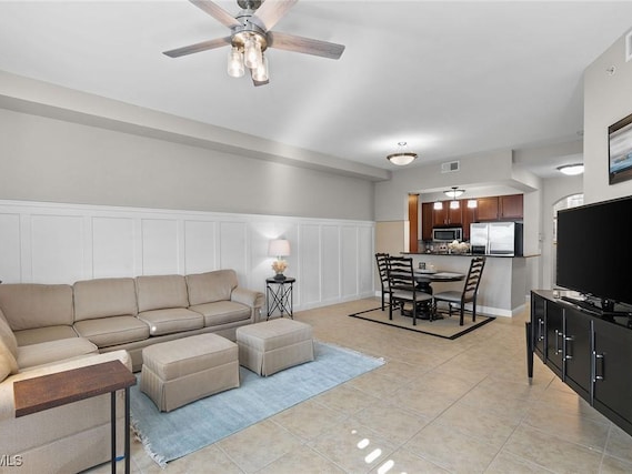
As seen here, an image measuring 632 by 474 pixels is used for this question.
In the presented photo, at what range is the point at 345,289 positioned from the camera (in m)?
6.90

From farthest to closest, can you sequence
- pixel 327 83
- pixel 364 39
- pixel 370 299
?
pixel 370 299 > pixel 327 83 > pixel 364 39

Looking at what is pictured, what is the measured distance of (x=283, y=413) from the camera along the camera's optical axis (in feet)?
8.22

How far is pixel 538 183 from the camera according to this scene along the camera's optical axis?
7.07 metres

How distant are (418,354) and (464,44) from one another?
3.06 m

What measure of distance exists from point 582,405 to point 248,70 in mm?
3953

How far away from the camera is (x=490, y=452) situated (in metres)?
2.11

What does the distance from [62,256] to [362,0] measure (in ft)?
12.4

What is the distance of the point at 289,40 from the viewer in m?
2.06

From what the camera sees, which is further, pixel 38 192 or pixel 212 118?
pixel 212 118

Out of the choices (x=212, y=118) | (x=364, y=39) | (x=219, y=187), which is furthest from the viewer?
(x=219, y=187)

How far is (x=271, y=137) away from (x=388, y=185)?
137 inches

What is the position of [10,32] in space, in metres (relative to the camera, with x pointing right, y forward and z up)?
(-2.27, 2.34, 1.51)

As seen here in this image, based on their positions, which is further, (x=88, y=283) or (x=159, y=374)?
(x=88, y=283)

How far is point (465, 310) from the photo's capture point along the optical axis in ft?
20.1

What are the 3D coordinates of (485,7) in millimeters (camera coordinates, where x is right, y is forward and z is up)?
(1091, 2181, 1484)

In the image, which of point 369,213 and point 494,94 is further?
point 369,213

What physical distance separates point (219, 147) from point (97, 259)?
2.12 m

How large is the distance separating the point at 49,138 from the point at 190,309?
241cm

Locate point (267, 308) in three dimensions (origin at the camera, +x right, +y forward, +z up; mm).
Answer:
(-820, 5428, -1176)

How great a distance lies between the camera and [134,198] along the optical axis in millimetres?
4052

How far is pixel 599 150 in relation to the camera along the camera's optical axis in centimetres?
269

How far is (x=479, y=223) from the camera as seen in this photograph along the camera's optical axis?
7.72m
